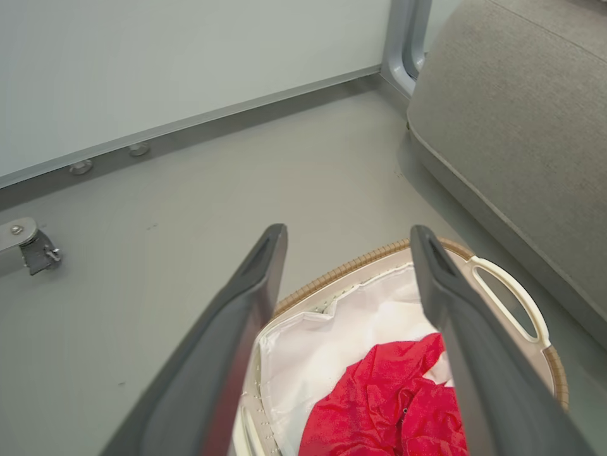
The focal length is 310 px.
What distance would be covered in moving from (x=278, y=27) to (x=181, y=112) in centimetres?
22.3

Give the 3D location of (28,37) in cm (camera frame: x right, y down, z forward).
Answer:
(-34.3, -23.8, 41.5)

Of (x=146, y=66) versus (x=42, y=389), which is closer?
(x=42, y=389)

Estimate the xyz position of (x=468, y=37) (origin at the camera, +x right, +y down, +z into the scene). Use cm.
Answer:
(19.9, -23.3, 36.1)

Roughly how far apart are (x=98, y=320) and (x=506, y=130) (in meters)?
0.581

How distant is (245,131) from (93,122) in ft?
0.813

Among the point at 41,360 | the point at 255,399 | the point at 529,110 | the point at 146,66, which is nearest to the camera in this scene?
the point at 255,399

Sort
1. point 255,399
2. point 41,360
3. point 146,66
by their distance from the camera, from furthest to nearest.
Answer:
point 146,66
point 41,360
point 255,399

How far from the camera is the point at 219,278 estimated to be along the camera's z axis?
1.542 ft

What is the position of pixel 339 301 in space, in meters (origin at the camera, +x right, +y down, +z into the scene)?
(0.042, 0.086, 0.358)

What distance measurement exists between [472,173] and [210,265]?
1.351 ft

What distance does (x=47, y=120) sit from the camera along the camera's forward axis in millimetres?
501

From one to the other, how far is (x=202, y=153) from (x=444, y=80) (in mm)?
431

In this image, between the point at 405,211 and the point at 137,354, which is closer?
the point at 137,354

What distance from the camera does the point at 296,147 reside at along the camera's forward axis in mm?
625

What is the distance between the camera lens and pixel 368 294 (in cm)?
37.0

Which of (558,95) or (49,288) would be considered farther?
(49,288)

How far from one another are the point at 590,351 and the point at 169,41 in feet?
2.503

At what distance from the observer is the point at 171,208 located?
539mm

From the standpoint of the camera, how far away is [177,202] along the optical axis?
54.5 centimetres

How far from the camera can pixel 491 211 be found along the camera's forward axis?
0.439m

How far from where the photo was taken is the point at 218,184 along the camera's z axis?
1.870 ft

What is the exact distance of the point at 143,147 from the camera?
2.015 ft
